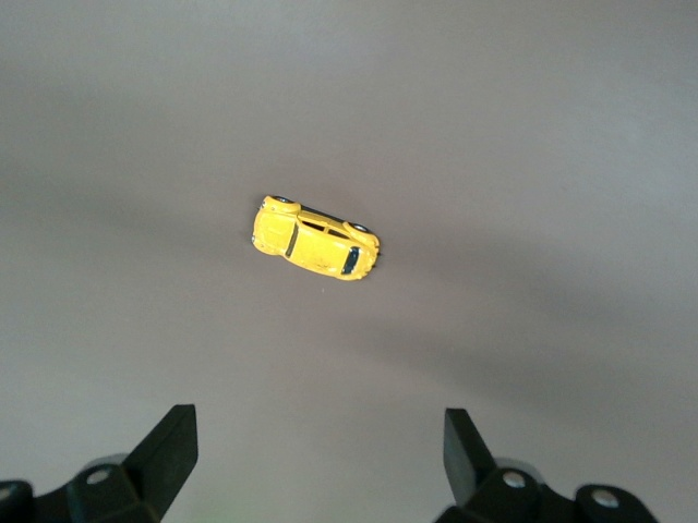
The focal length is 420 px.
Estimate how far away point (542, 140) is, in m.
0.330
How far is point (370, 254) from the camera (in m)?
0.355
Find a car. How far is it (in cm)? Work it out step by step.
Position in the image: (316, 238)
Edges: (255, 219), (375, 262)
Span in the image = sqrt((375 - 255)^2 + (262 - 219)^2) = 127 px
Actual span ≈ 10.7 cm
Depth = focal length * actual span / span in the image = 420 * 10.7 / 127 = 35.4 cm
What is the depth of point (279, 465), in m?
0.460
